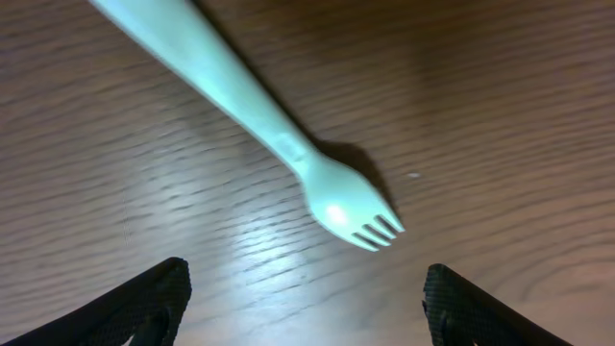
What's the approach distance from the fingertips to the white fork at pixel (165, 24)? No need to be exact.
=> Around 4 centimeters forward.
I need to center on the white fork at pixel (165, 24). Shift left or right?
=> Left, I think.
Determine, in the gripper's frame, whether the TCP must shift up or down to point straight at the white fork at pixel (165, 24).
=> Shift up.
